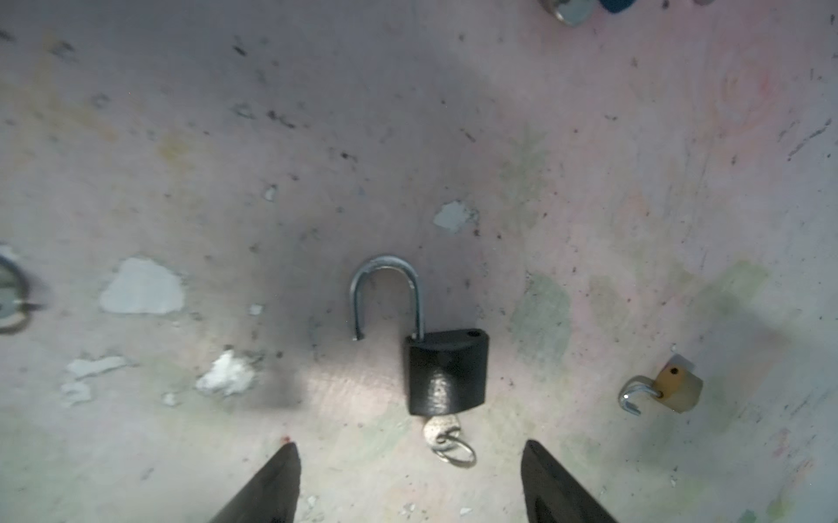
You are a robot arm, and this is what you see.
### Horizontal direction for moving the small brass padlock near column 676, row 385 to the black padlock near column 446, row 356? (left/right)
Left

### Which vertical direction in the image leads the gripper away from the black padlock near column 446, row 356?
Down

